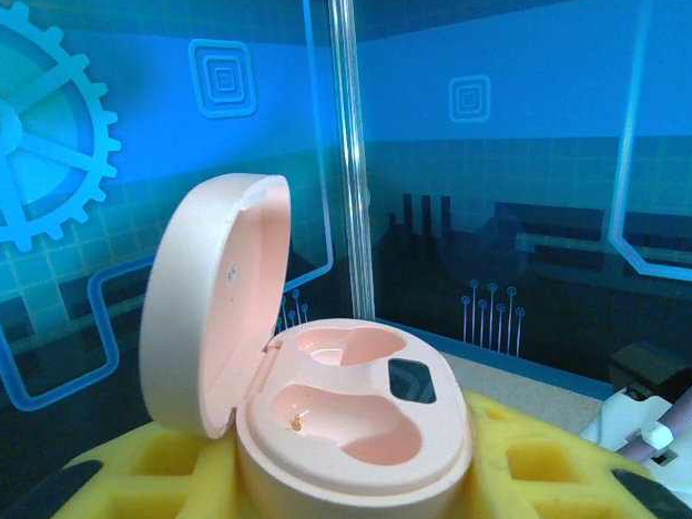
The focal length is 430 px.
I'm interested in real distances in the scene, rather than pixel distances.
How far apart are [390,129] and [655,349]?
2.364 feet

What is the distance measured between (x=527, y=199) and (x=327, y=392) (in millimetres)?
737

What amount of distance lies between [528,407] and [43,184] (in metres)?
0.754

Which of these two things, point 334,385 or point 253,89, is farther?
point 253,89

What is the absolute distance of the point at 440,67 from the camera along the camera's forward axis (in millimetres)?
757

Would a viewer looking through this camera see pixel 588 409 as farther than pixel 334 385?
Yes

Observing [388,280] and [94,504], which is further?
[388,280]

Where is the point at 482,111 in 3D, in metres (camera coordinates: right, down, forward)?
(0.234, -0.253, 0.734)

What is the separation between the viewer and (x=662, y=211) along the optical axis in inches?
24.10

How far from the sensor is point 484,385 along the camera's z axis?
745 millimetres

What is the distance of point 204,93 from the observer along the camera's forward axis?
2.195 feet

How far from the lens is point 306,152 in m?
0.846

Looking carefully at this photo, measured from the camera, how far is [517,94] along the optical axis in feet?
2.265

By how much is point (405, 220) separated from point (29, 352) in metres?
0.668

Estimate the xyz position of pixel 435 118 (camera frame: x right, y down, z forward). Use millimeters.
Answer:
(164, -260, 792)

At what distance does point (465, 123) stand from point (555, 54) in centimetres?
17.1

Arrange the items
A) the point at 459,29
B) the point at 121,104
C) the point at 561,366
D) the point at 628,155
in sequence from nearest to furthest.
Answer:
the point at 121,104, the point at 628,155, the point at 459,29, the point at 561,366

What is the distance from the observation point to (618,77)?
0.599 metres

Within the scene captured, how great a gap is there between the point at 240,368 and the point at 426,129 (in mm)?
797

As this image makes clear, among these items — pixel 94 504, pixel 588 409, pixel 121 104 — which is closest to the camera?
pixel 94 504

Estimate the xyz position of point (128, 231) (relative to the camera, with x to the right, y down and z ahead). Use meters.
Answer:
(-0.310, -0.040, 0.612)

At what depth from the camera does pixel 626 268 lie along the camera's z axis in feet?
2.177

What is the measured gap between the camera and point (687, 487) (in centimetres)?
16.6
